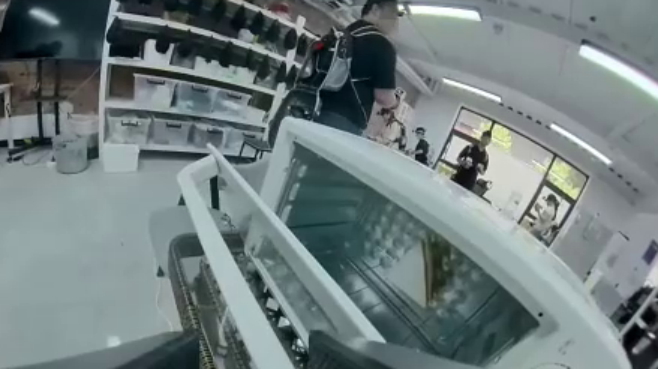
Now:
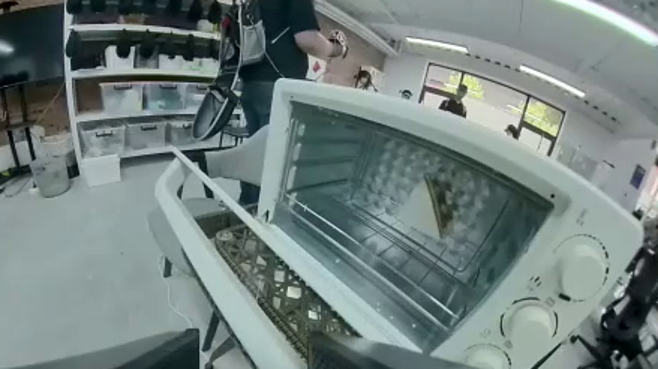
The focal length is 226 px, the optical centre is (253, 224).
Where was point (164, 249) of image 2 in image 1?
[157, 251]
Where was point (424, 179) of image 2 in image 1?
[422, 240]
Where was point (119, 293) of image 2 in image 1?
[110, 282]
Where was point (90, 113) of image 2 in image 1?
[120, 100]
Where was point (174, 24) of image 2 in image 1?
[216, 29]
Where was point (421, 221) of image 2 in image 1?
[411, 284]
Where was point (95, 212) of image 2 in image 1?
[105, 197]
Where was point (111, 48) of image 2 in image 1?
[151, 41]
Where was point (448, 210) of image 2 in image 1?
[442, 276]
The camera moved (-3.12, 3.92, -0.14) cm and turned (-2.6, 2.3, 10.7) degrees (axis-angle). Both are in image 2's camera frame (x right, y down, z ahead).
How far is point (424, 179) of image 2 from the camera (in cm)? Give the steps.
Same point in image 1: (422, 240)
Lens distortion: too large to triangulate
Estimated depth: about 31.1 cm
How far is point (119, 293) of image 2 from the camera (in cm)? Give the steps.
Same point in image 1: (110, 282)
Lens distortion: too large to triangulate
Estimated depth: about 101.1 cm
